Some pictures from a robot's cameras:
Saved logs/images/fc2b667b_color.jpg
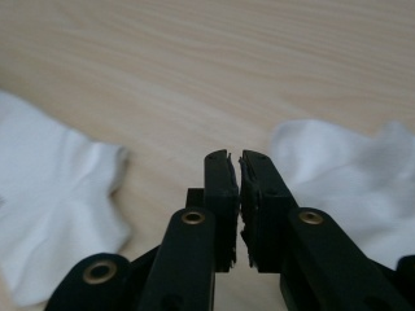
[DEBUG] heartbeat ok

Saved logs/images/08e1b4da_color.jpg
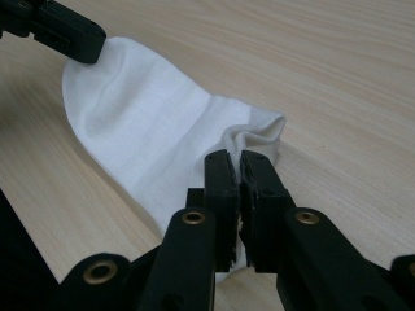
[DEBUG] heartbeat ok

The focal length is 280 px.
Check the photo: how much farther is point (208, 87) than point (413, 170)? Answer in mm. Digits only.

65

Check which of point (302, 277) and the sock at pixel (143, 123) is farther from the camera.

sock at pixel (143, 123)

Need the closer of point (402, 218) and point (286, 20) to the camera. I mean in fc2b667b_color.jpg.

point (402, 218)

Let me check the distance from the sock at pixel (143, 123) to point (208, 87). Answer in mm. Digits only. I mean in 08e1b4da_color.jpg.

61

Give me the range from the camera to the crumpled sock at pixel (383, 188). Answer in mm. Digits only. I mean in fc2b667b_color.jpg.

130

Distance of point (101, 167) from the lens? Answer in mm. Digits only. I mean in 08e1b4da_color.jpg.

197

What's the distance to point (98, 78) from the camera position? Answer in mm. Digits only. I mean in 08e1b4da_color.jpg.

199

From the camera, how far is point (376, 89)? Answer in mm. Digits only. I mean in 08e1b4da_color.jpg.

189

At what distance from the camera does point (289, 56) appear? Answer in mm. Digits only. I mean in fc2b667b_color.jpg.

215

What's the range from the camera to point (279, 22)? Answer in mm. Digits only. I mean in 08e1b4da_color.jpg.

247

